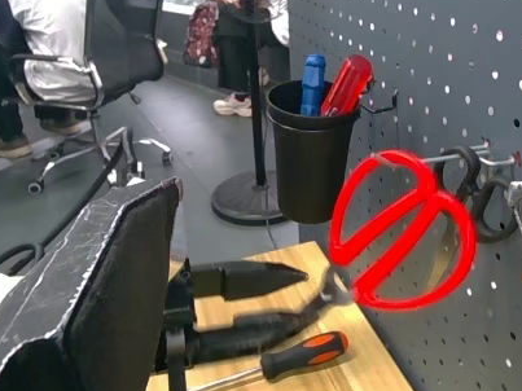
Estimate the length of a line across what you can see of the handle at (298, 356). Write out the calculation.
Actual size ≈ 8.6 cm
Edges: (262, 369), (346, 340)
Size in pixels = √((346 - 262)² + (369 - 340)²) = 89 px
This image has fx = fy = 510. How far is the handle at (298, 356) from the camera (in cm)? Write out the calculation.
Depth = focal length × actual size / size in pixels = 510 × 8.6 / 89 = 49.3 cm
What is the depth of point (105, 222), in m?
0.076
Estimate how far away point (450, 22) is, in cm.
34.2
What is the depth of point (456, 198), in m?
0.285
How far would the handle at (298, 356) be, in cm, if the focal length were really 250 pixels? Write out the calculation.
Depth = focal length × actual size / size in pixels = 250 × 8.6 / 89 = 24.2 cm
